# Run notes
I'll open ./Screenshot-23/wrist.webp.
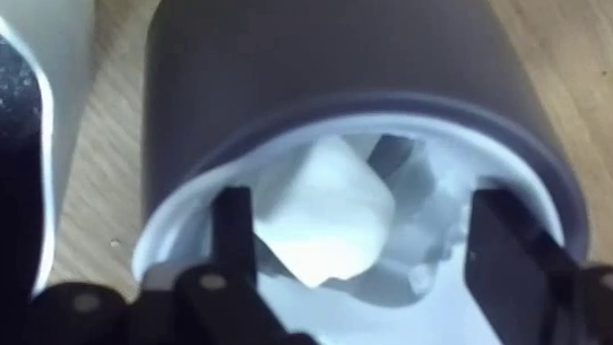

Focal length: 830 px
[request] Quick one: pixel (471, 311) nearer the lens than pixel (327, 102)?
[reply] No.
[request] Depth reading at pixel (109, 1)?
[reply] 214mm.
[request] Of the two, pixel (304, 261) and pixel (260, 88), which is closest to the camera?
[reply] Pixel (260, 88) is the nearer one.
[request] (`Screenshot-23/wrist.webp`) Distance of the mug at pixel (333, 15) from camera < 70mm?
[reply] No.
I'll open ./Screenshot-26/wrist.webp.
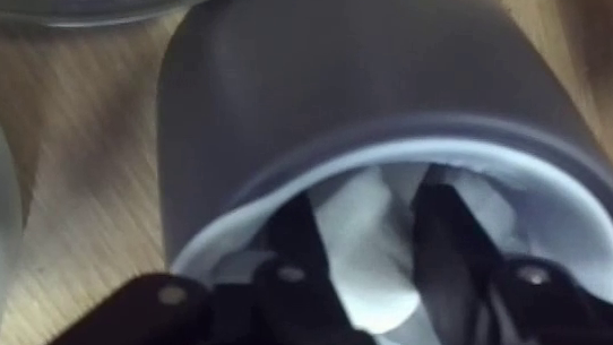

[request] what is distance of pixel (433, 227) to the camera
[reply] Around 157mm.
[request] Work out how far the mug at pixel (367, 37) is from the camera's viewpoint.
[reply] Its depth is about 165mm.
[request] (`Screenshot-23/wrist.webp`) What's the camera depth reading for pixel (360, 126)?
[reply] Somewhere near 152mm.
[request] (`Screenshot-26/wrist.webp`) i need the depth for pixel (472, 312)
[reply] Depth: 139mm.
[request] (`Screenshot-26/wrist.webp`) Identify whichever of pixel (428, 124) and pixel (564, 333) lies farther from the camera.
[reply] Probably pixel (428, 124).
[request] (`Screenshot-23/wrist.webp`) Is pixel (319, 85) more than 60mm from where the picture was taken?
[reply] Yes.
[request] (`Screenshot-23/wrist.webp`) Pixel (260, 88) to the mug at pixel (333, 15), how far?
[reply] I'd say 25mm.
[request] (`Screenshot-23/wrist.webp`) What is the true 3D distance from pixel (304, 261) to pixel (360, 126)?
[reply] approx 53mm
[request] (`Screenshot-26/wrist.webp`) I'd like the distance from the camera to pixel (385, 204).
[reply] 181mm from the camera.
